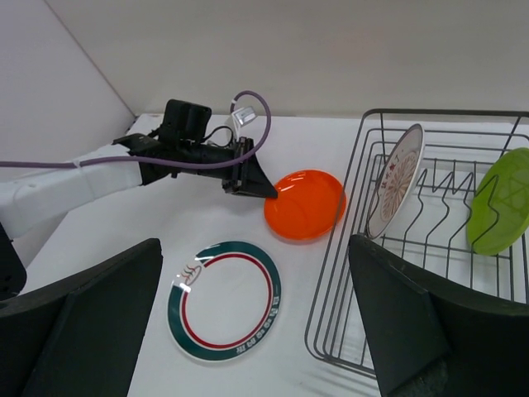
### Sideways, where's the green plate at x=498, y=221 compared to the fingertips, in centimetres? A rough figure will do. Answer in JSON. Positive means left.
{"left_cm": -31}

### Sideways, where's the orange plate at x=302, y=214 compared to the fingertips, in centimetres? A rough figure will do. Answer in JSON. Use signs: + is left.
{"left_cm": -7}

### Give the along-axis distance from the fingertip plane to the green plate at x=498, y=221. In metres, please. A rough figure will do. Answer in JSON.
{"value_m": 0.16}

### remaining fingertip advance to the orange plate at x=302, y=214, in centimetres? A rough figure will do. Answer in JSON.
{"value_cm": 28}

